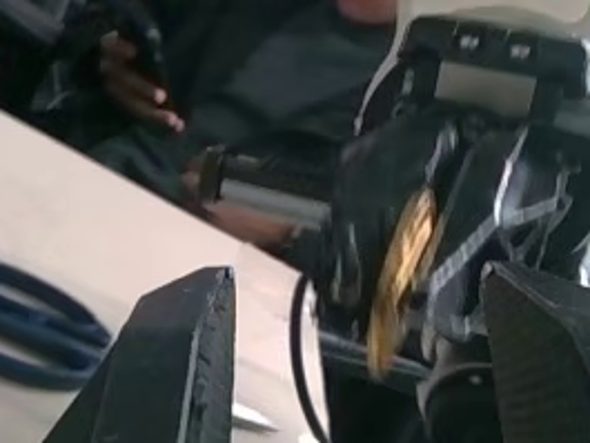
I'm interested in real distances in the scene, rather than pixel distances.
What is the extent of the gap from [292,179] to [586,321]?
0.120 metres

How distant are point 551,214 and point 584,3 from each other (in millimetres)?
46

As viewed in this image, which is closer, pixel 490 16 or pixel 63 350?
pixel 490 16

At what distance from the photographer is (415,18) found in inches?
7.98

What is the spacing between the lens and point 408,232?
0.426ft

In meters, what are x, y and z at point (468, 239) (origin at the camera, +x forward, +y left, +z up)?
(0.145, -0.029, -0.003)

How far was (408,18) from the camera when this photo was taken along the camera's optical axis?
20.5cm

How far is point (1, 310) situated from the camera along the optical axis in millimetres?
413

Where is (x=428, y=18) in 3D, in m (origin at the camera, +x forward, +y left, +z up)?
(0.201, -0.030, 0.046)

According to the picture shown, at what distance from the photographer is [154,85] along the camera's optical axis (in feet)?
3.309

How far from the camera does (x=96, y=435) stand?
0.224ft

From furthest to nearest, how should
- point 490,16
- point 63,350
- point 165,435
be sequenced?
point 63,350 → point 490,16 → point 165,435

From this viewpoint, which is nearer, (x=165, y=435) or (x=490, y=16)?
(x=165, y=435)

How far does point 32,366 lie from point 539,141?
273 mm

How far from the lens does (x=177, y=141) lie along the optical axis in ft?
3.285

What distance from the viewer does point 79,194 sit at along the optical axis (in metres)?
0.590

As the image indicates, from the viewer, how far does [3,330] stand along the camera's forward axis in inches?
15.81

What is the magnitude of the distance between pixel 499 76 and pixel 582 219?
37 mm

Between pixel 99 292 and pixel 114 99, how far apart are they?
568 millimetres

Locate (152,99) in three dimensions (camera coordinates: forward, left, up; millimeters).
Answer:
(1003, 163, 140)

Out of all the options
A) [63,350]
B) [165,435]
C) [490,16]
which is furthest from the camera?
[63,350]

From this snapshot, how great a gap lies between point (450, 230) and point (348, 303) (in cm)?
2.8
